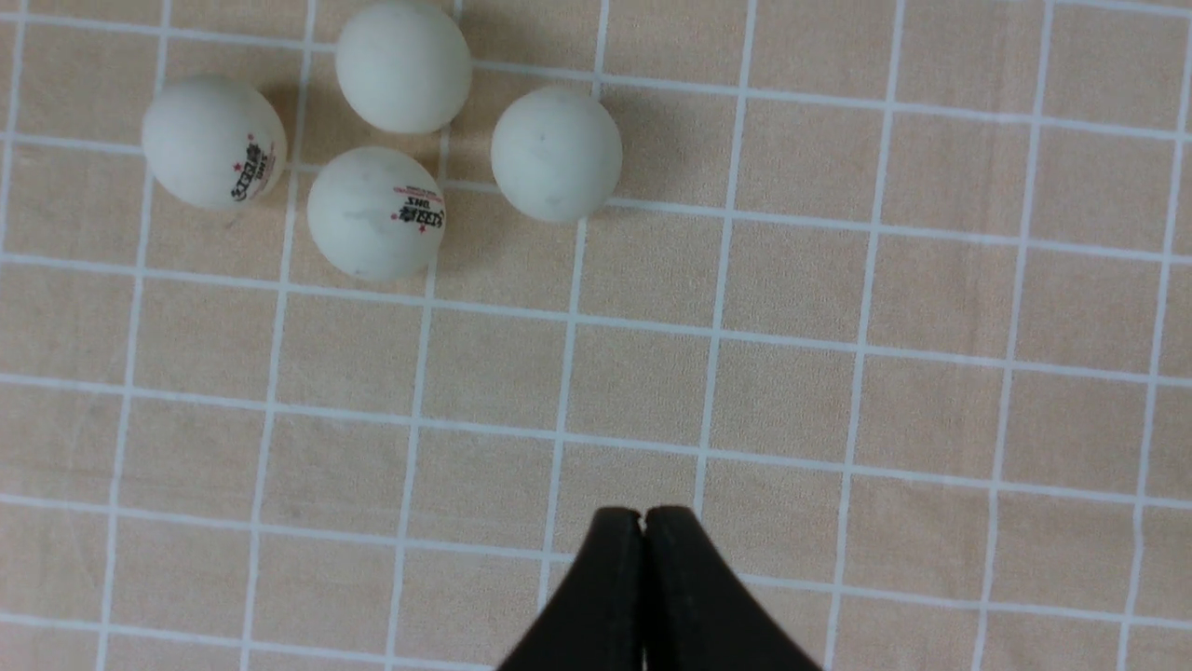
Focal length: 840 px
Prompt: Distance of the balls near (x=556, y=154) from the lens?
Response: About 240 mm.

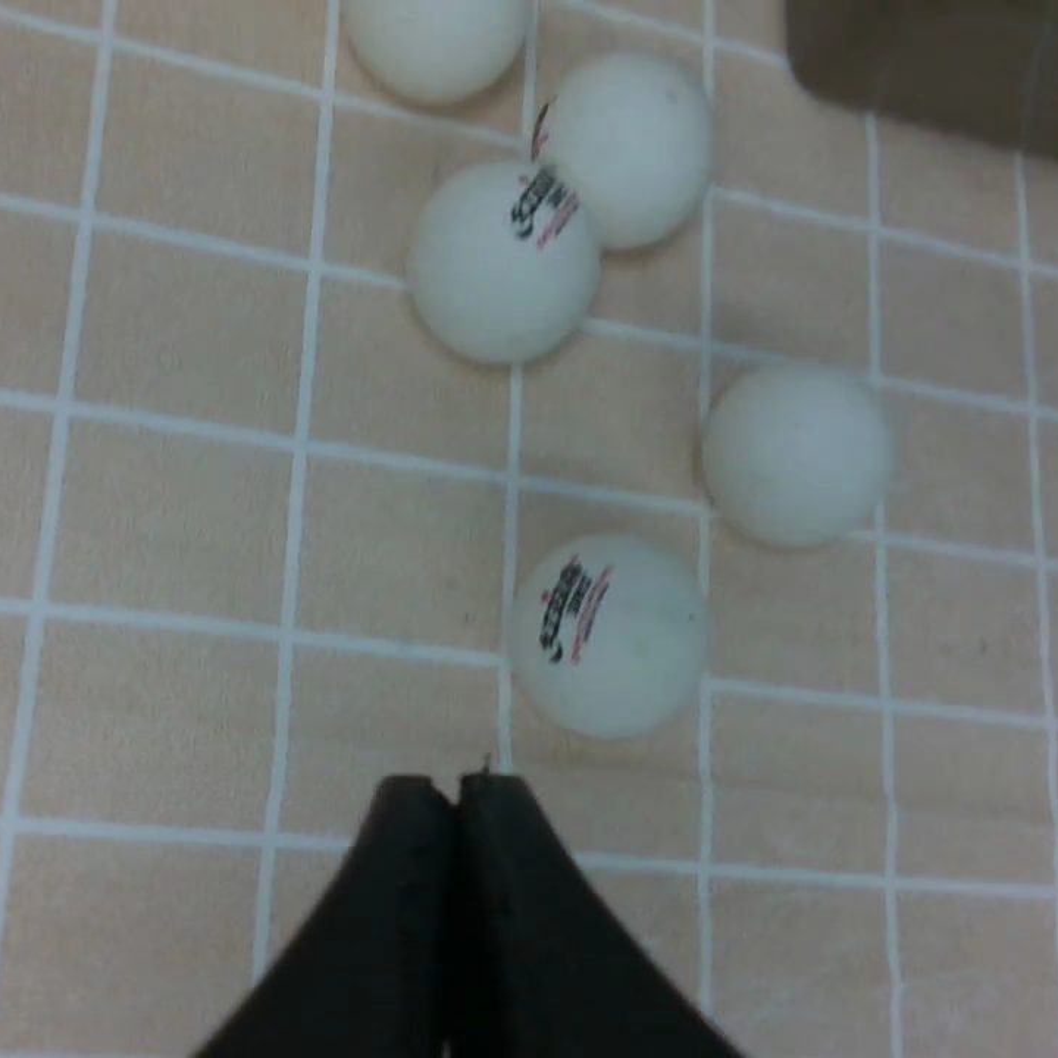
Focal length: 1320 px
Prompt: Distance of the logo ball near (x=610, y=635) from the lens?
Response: About 243 mm.

